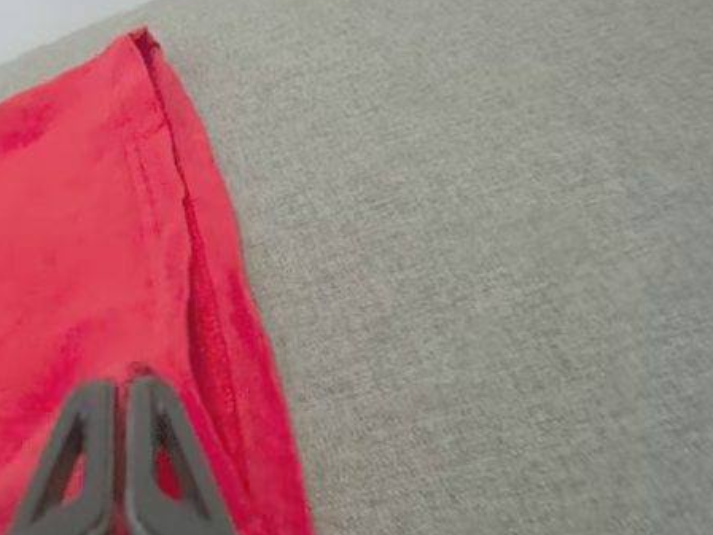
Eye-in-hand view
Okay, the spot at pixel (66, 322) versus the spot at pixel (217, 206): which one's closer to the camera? The spot at pixel (66, 322), I think.
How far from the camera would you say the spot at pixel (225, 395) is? It's about 185 mm away.
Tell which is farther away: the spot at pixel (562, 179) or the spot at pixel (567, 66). That's the spot at pixel (567, 66).
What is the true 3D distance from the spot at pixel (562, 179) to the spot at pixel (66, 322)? The distance is about 138 mm.
